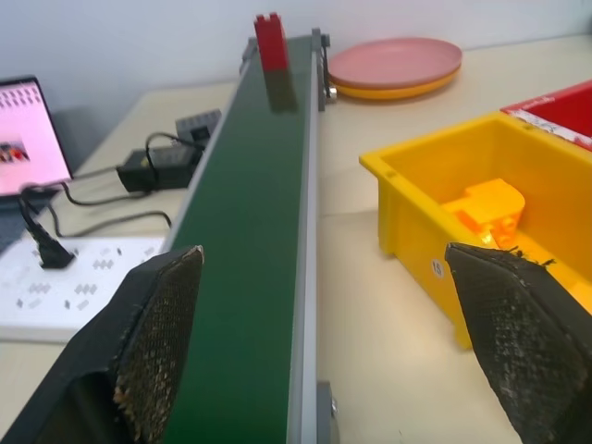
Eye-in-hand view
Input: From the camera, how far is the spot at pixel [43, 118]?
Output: 68.1 cm.
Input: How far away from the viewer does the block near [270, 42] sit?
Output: 45.0 cm.
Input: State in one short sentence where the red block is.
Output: The red block is on the far end of the green conveyor belt.
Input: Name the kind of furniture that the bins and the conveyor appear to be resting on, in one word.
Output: Table
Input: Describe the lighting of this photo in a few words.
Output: Bright and fairly even
